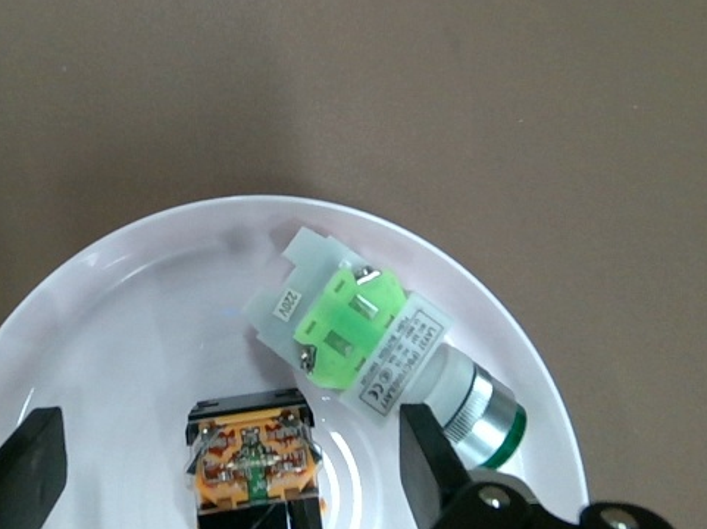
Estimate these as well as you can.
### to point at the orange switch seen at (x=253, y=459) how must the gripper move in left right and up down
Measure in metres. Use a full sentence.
Aligning the claw with the orange switch seen at (x=253, y=459) in the tool frame takes 0.006 m right and 0.005 m down.

